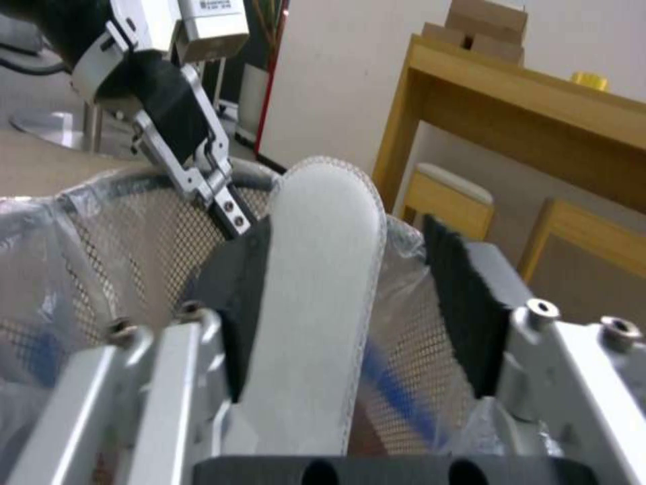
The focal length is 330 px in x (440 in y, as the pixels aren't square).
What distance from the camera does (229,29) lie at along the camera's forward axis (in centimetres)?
23.4

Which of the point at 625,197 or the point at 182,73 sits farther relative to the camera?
the point at 625,197

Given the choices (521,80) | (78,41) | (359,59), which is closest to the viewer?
(78,41)

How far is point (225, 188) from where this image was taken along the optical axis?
0.23m

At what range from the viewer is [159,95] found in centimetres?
18.4

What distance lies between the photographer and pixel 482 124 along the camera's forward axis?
162.6cm

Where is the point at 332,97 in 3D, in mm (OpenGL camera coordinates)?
(59, 680, -2050)

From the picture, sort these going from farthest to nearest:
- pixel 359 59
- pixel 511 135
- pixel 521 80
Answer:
1. pixel 359 59
2. pixel 511 135
3. pixel 521 80

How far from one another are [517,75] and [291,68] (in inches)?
53.35

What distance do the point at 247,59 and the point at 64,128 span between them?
4.211 feet

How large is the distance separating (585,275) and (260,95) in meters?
2.05

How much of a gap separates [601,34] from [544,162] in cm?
45.2

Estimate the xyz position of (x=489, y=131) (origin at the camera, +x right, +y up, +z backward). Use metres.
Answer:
(0.832, 0.414, -1.632)

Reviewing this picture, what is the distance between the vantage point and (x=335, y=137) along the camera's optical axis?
207.7cm

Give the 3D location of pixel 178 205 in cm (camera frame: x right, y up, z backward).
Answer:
(-9.9, 1.9, -22.2)

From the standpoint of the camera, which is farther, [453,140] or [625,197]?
[453,140]

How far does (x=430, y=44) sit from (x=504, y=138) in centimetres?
52.8

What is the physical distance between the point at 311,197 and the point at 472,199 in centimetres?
126.9

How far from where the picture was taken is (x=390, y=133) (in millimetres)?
1477

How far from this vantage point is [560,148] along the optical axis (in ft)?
4.73

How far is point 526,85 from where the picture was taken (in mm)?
1273

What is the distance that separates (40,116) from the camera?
4.657 feet

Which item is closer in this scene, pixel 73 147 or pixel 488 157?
pixel 73 147
